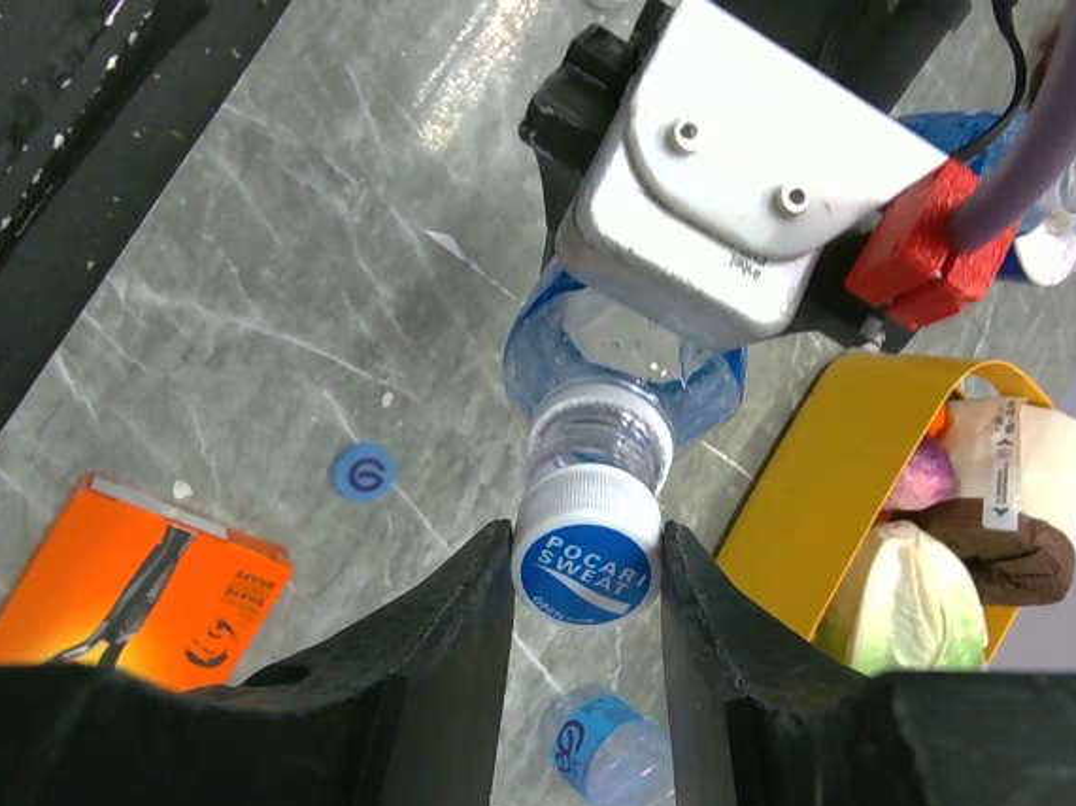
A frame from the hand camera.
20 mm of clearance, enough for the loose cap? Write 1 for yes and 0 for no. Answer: 0
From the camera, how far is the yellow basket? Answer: 501 mm
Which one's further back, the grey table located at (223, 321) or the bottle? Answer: the grey table
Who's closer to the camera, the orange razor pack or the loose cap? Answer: the orange razor pack
